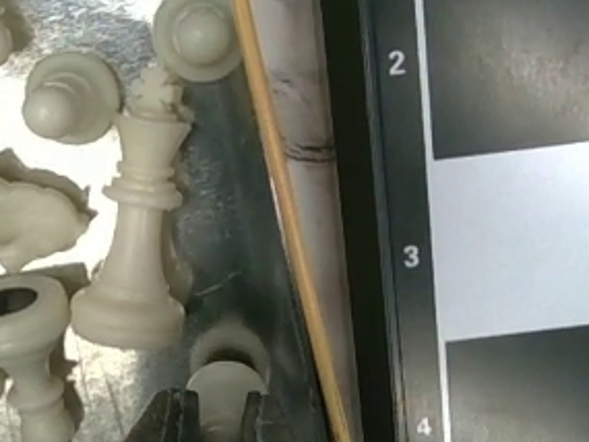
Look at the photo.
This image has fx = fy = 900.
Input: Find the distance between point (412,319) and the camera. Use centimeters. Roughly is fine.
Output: Approximately 15 centimeters.
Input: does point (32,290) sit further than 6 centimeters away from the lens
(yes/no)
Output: yes
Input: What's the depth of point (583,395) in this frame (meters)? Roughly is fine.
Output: Depth: 0.16 meters.
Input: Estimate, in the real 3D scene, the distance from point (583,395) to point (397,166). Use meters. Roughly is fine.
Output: 0.05 meters or so.
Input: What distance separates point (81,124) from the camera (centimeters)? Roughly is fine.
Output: 15 centimeters, roughly.
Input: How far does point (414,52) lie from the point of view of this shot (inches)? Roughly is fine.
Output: Estimated at 6 inches.
